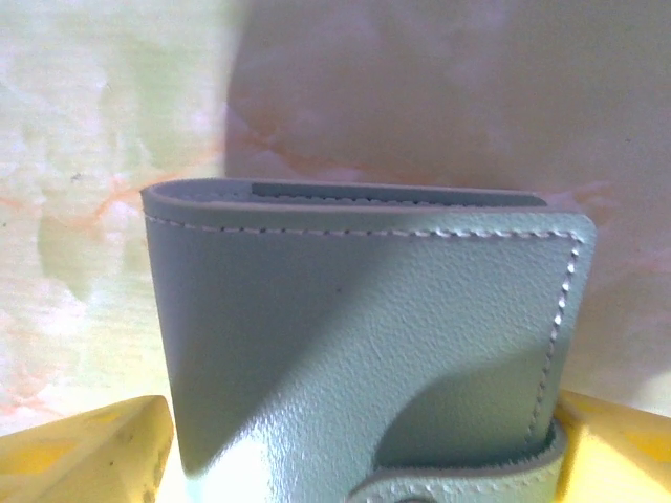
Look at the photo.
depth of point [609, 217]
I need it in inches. The camera is 3.2in from point [609, 217].
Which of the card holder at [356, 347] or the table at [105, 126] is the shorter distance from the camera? Should be the card holder.
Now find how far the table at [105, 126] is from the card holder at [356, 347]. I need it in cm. Estimated: 6.9cm.
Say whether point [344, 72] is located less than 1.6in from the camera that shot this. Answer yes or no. No.
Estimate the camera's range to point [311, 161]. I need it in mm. The camera is 82mm from point [311, 161].
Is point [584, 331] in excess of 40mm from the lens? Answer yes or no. Yes.
